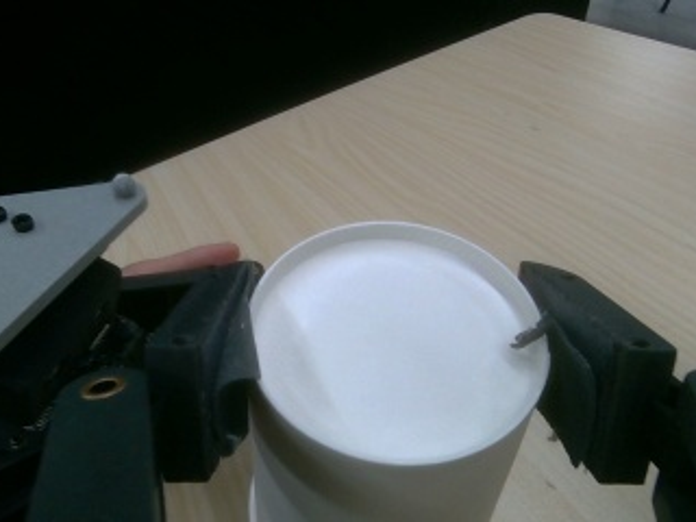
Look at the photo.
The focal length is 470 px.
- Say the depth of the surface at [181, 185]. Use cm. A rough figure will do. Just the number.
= 40
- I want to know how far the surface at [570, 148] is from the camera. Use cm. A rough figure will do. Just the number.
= 37
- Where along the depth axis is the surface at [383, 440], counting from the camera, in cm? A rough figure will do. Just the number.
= 7
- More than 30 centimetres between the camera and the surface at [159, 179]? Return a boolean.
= true
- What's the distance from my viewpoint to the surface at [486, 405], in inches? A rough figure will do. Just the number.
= 3
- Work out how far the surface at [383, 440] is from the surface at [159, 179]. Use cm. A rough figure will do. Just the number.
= 40
